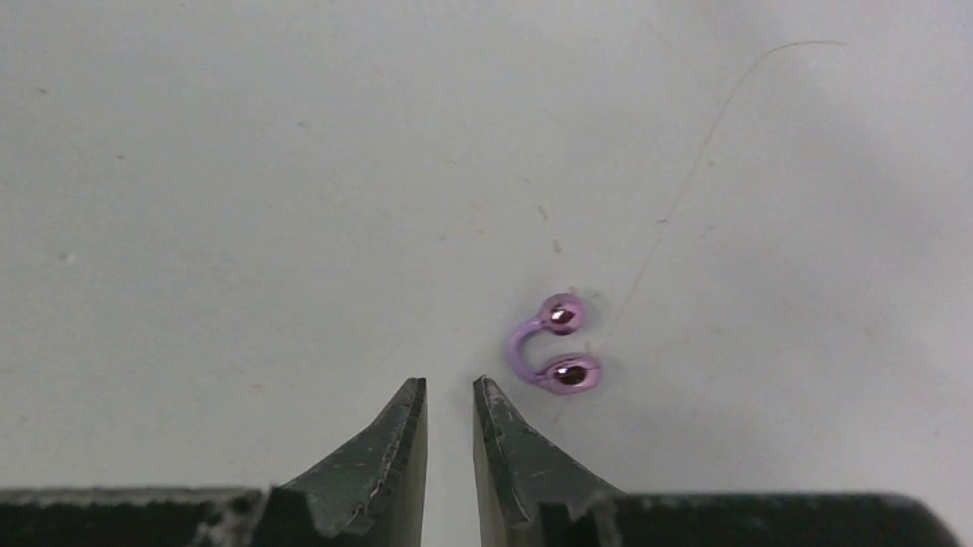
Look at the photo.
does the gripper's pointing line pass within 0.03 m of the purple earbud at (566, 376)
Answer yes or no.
no
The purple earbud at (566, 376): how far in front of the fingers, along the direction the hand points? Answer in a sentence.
The forward offset of the purple earbud at (566, 376) from the gripper's fingertips along the tool axis is 0.020 m.
